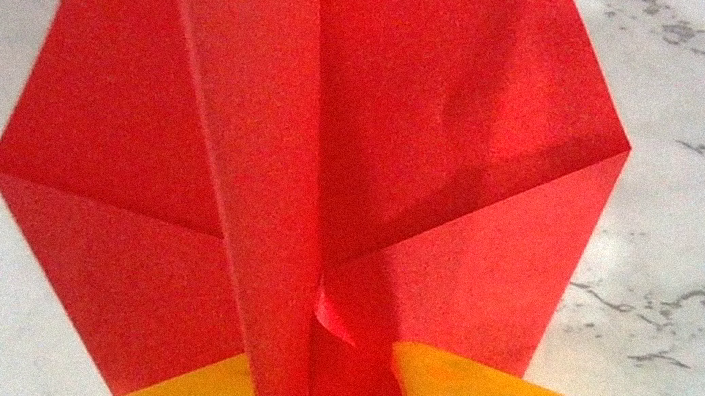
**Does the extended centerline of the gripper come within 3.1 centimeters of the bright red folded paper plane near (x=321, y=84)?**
no

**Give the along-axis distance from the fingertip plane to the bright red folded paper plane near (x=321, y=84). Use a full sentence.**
The bright red folded paper plane near (x=321, y=84) lies ahead of the gripper tips, along the gripper axis, by 1.7 centimeters.

